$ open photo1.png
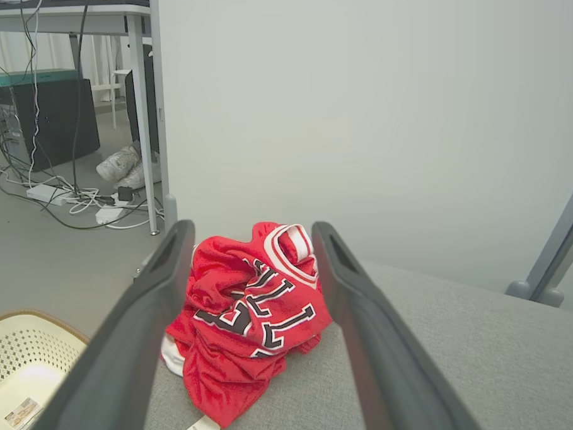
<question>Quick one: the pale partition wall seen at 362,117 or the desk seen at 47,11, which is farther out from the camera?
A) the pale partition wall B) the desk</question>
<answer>B</answer>
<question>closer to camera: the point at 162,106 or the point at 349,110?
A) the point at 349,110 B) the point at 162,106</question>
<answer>A</answer>
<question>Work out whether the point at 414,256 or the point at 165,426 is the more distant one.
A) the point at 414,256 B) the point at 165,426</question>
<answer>A</answer>
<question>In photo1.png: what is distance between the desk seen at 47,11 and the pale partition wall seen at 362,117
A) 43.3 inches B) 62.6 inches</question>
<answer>A</answer>
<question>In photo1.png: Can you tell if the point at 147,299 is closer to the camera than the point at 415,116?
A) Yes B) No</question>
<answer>A</answer>
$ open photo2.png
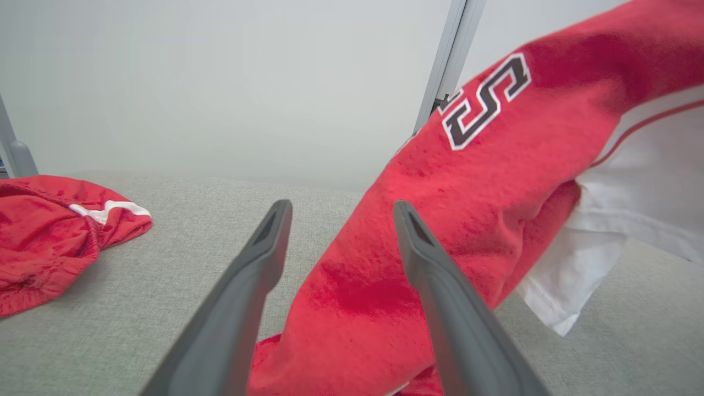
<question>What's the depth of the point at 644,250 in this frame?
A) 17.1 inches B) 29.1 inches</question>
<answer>A</answer>
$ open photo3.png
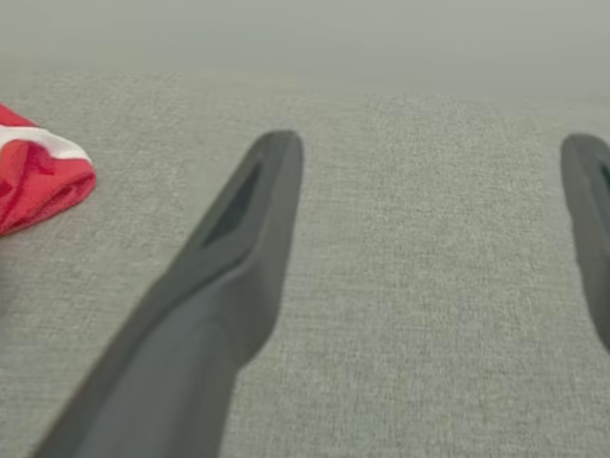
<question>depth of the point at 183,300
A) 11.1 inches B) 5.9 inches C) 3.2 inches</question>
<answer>C</answer>
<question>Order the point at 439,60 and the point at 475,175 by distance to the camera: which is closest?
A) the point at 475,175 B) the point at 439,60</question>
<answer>A</answer>
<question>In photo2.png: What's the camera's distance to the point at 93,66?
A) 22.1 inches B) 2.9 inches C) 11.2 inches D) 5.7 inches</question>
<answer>A</answer>
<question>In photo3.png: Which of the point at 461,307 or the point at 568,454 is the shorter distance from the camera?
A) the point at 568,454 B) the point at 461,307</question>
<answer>A</answer>
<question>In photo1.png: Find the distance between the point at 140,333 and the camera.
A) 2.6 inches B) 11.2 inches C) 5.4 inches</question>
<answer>A</answer>
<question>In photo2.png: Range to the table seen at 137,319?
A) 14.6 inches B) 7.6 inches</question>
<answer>B</answer>
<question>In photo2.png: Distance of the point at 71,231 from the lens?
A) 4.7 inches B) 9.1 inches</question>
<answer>B</answer>
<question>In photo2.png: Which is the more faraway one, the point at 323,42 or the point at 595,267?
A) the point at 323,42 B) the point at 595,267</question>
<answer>A</answer>
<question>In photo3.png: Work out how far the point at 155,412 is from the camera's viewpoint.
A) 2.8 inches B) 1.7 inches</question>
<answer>A</answer>
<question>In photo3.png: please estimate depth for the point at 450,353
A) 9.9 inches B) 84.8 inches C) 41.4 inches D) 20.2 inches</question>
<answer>A</answer>
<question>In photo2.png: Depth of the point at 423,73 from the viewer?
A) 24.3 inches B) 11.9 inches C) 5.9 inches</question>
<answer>A</answer>
